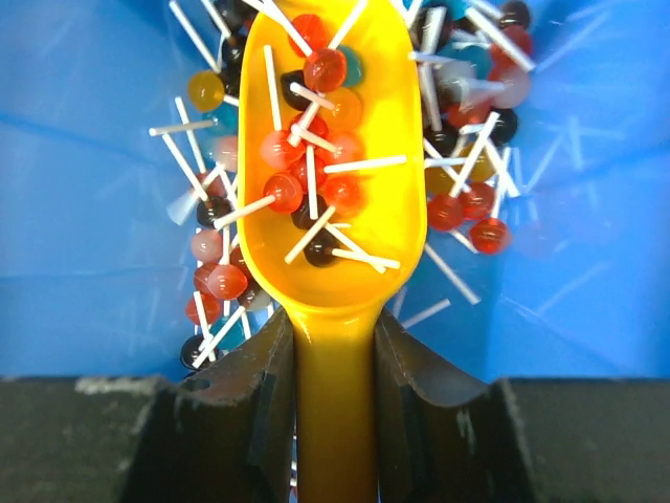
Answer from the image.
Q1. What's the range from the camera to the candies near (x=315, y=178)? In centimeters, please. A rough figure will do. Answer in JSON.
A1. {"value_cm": 14}

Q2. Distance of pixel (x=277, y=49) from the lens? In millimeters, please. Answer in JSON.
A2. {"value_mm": 137}

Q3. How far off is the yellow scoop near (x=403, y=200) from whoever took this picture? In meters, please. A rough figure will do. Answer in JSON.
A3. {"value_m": 0.14}

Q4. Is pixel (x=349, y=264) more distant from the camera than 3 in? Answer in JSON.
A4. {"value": true}

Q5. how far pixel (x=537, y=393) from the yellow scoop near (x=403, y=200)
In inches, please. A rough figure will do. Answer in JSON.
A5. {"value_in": 4}

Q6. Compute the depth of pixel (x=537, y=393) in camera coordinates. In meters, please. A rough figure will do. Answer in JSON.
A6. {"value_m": 0.03}

